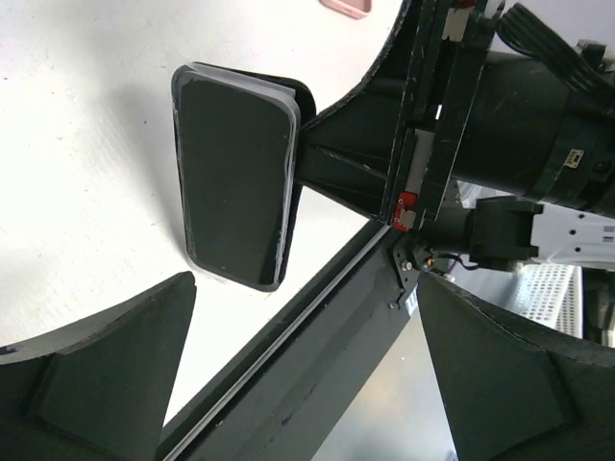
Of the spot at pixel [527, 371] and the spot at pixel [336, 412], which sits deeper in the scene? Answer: spot at pixel [336, 412]
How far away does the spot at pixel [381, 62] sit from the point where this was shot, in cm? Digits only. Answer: 16.0
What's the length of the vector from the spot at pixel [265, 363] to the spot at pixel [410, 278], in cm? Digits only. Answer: 24.5
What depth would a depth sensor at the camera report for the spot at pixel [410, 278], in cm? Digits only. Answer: 51.0
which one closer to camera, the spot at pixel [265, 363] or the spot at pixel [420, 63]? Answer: spot at pixel [420, 63]
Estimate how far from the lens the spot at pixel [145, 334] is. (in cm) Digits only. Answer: 10.7
